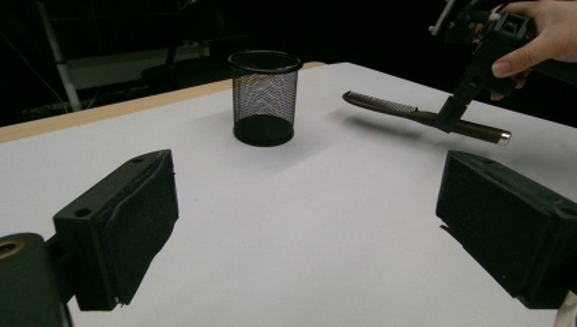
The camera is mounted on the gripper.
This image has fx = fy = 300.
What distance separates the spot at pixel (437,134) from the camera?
From the lens, the spot at pixel (437,134) is about 17.5 in away.

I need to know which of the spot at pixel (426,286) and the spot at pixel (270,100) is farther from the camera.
Given the spot at pixel (426,286) and the spot at pixel (270,100), the farther one from the lens is the spot at pixel (270,100).

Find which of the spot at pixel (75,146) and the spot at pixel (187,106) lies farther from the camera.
Between the spot at pixel (75,146) and the spot at pixel (187,106), the object deeper in the scene is the spot at pixel (187,106).

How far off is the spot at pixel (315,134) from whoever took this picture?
The z-distance from the camera to the spot at pixel (315,134) is 16.4 in.

